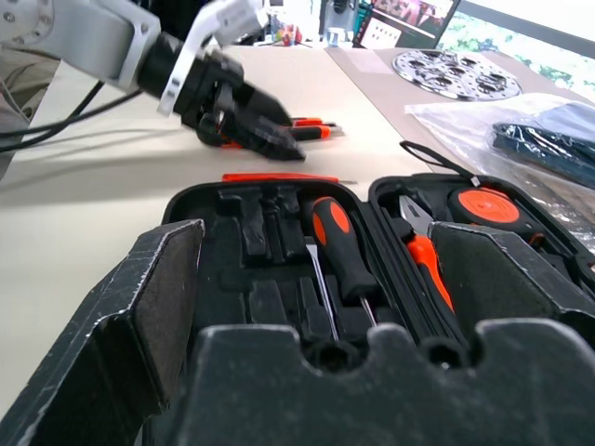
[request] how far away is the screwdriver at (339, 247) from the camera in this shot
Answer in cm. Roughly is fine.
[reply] 24 cm
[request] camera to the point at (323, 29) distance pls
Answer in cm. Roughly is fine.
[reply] 118 cm
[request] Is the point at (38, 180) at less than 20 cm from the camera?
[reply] no
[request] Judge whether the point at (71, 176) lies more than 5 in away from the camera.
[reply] yes
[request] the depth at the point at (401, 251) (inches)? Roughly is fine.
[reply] 10 in
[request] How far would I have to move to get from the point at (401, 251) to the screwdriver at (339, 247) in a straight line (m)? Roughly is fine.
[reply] 0.04 m
